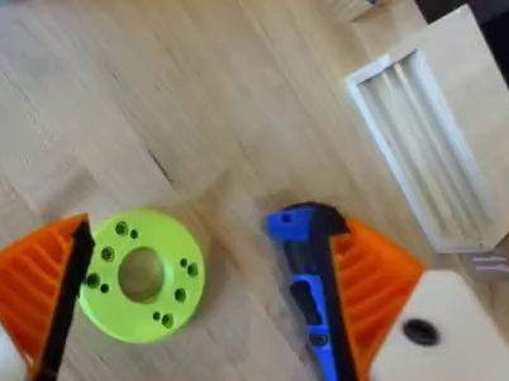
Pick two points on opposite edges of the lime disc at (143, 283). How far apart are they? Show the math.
Actual span ≈ 8.6 cm
Endpoints: (130, 342), (160, 212)
Span in pixels = sqrt((160 - 130)^2 + (342 - 212)^2) = 133 px
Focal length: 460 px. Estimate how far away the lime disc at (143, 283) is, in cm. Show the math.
Distance = focal length * actual span / span in pixels = 460 * 8.6 / 133 = 29.7 cm
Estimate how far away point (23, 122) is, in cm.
30.5
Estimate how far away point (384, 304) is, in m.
0.131
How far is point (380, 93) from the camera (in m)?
0.399
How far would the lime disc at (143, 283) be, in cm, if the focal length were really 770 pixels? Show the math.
Distance = focal length * actual span / span in pixels = 770 * 8.6 / 133 = 49.8 cm
